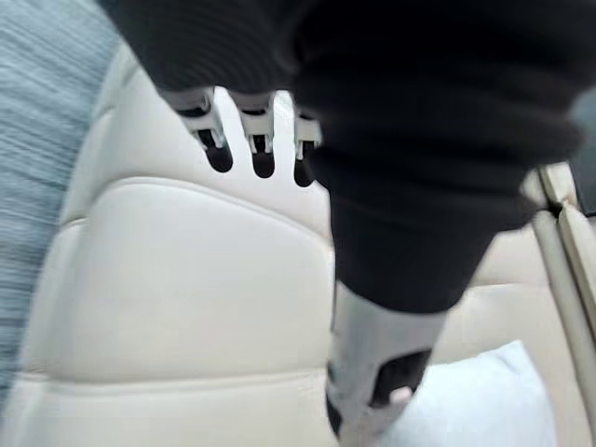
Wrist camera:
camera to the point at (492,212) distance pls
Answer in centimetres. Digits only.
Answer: 5
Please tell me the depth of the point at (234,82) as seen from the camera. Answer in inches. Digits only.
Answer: 3
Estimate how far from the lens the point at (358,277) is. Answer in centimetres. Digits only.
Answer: 6
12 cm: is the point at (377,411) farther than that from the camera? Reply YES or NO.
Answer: NO
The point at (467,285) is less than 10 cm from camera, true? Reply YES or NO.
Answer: YES
